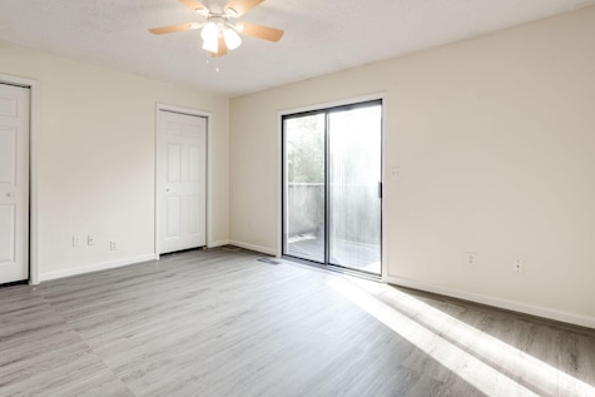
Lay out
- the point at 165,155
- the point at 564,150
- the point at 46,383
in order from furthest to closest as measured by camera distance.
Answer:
1. the point at 165,155
2. the point at 564,150
3. the point at 46,383

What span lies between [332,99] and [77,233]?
11.6 ft

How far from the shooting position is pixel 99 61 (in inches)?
143

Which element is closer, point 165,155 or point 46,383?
point 46,383

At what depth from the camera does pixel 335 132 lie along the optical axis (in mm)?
4376

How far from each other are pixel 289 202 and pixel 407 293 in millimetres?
2044

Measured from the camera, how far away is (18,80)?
3189 millimetres

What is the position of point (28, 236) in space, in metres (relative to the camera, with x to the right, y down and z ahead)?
(-2.99, 0.41, 3.43)

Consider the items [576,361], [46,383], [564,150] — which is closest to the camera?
[46,383]

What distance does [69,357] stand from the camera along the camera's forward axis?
2128 millimetres

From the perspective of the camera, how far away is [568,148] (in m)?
2.88

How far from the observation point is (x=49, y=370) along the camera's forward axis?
6.51ft

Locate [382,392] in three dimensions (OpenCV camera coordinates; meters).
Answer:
(0.46, 1.07, 1.98)

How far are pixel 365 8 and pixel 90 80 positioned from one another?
3268 mm

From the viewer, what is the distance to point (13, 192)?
3.29 meters

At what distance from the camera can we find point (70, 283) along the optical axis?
3492 millimetres

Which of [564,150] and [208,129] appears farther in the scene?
[208,129]

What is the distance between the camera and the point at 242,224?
5.44m

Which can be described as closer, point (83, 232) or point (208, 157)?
point (83, 232)

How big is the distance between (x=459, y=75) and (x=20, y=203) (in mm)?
4747

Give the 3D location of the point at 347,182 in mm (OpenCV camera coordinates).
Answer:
(607, -221, 4310)

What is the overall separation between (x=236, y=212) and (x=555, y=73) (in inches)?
169

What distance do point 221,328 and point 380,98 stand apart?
9.64 ft
